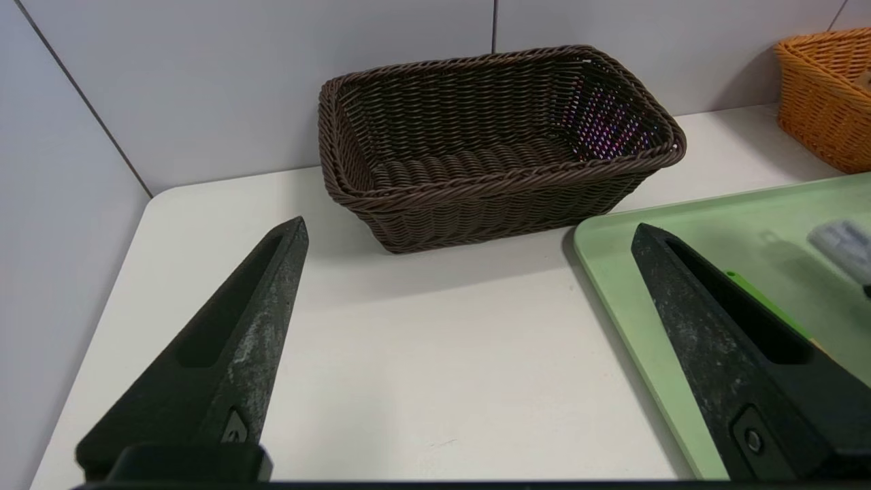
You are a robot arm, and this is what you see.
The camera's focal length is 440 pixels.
**Question:** What would a ruler say the dark brown basket is, lengthwise? Answer in centimeters. No need to be exact. Number only.
**Answer:** 30

